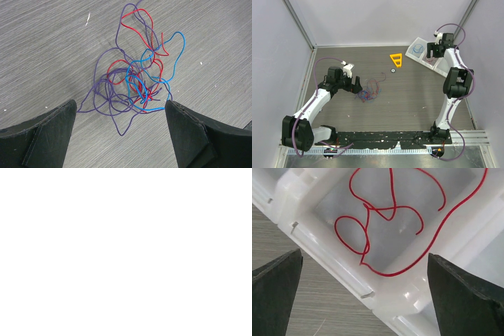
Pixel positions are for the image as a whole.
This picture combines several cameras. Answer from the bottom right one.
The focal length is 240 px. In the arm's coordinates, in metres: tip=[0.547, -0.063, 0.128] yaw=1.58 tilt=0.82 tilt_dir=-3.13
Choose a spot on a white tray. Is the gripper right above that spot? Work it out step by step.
White tray: pixel (298, 169)
Where the gripper would land: (365, 240)
Offset right in the image ~ -0.046 m
Offset up in the image ~ 0.058 m
Image right, in the arm's axes = (cos(yaw), sin(yaw)) = (cos(1.58), sin(1.58)) = (-0.009, 1.000)
Image up, in the arm's axes = (-sin(yaw), cos(yaw)) = (-1.000, -0.009)
Move = offset right * image right + offset up * image up = -0.046 * (-0.009, 1.000) + 0.058 * (-1.000, -0.009) = (-0.058, -0.047) m
New position = tip + move = (0.547, -0.063) + (-0.058, -0.047) = (0.489, -0.110) m
Distance to move = sqrt((-0.058)**2 + (-0.047)**2) = 0.075 m
Lined up (within 0.02 m)? 0.075 >= 0.02, so no
